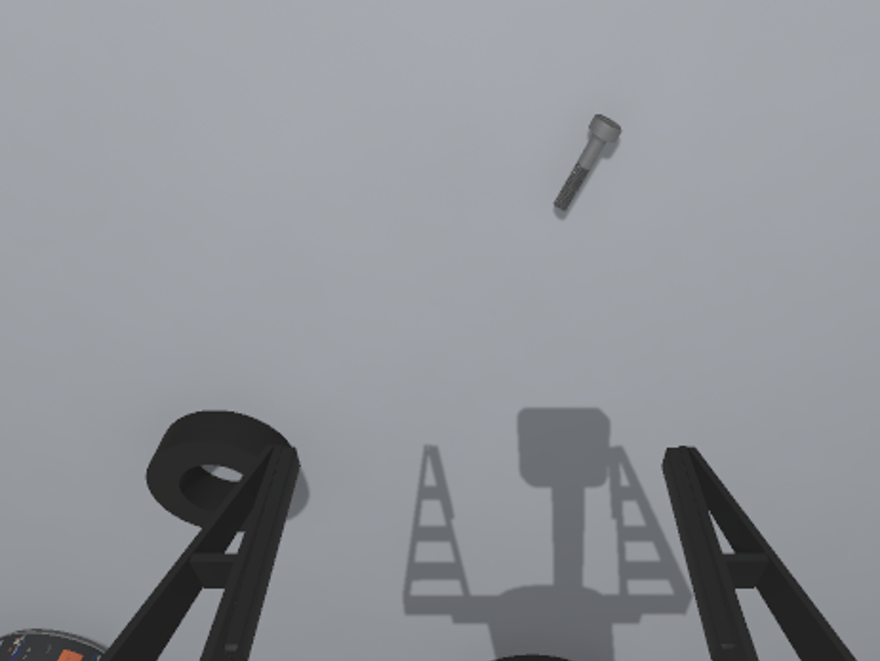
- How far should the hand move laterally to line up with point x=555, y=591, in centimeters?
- 3.8 centimeters to the right
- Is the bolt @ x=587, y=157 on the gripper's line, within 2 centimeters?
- No
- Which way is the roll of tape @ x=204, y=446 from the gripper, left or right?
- Left
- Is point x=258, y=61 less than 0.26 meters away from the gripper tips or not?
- Yes
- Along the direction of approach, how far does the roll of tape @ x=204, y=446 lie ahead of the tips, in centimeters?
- 9.2 centimeters
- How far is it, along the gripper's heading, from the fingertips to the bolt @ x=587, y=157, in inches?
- 4.3 inches
